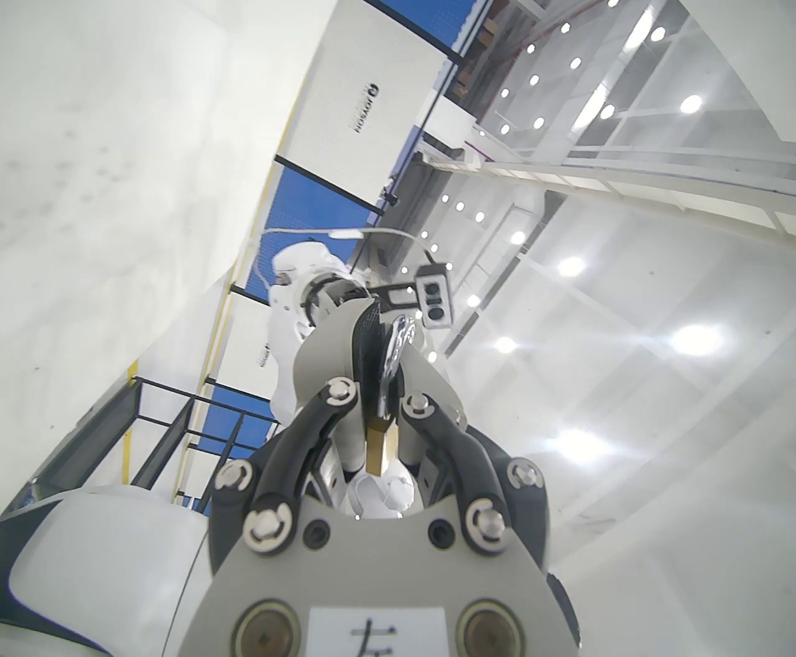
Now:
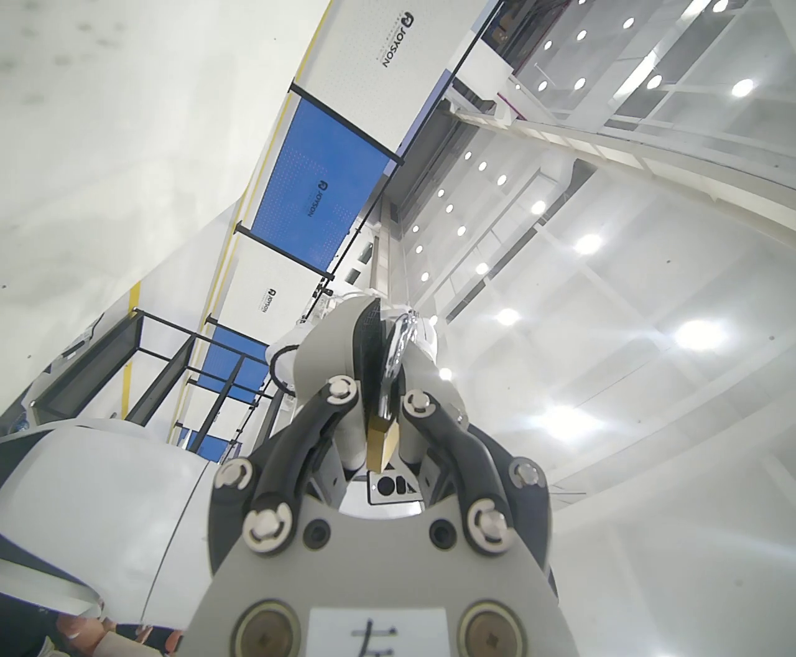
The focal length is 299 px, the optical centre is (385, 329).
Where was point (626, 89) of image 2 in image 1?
[582, 122]
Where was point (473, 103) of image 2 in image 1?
[444, 152]
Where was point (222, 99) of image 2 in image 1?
[211, 195]
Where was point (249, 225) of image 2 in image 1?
[242, 284]
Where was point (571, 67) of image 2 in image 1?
[528, 109]
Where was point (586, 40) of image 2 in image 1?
[539, 84]
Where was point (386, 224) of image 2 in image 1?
[375, 269]
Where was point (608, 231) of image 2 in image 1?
[588, 252]
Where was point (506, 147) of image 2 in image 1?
[480, 187]
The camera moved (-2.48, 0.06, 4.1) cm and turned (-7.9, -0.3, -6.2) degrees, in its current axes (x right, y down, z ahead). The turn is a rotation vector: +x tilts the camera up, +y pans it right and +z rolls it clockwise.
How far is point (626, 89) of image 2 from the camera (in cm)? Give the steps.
Match in image 1: (582, 122)
Lens distortion: too large to triangulate
Estimated depth: about 759.4 cm
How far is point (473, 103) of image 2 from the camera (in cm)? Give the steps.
Match in image 1: (444, 152)
Lens distortion: too large to triangulate
Estimated depth: about 1105.0 cm
